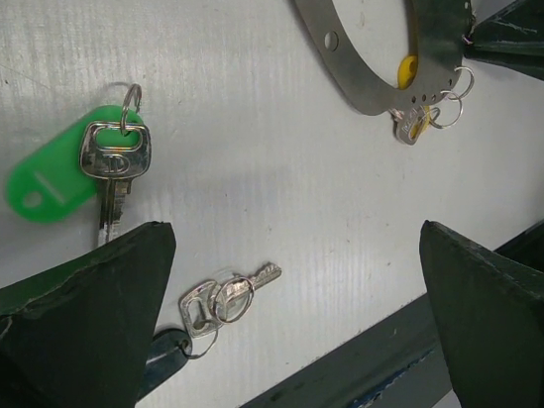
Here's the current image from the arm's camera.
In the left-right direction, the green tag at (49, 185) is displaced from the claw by 7.8 centimetres to the left.
